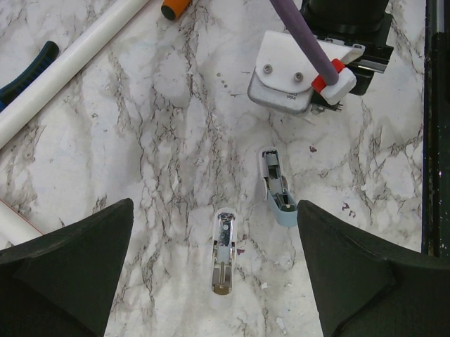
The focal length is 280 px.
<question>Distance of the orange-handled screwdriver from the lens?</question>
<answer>361 mm.</answer>
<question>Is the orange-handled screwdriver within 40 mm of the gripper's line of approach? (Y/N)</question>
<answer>N.</answer>
